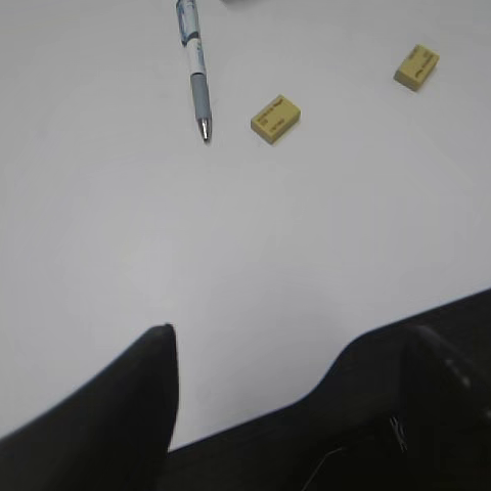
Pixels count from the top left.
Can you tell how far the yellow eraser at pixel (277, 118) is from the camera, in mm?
361 mm
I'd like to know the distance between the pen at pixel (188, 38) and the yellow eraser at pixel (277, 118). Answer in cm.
10.1 cm
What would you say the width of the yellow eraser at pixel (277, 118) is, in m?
0.022 m
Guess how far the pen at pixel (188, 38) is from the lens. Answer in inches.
15.4 in
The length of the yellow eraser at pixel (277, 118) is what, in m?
0.033 m
